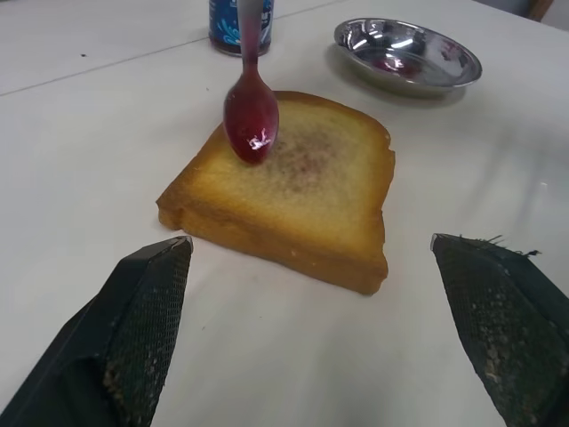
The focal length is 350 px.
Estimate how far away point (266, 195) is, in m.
0.176
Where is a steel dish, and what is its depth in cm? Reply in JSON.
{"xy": [408, 58], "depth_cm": 36.3}
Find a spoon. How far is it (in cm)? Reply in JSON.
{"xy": [251, 116], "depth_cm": 17.2}
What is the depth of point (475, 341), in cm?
8.1
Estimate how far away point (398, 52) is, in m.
0.369
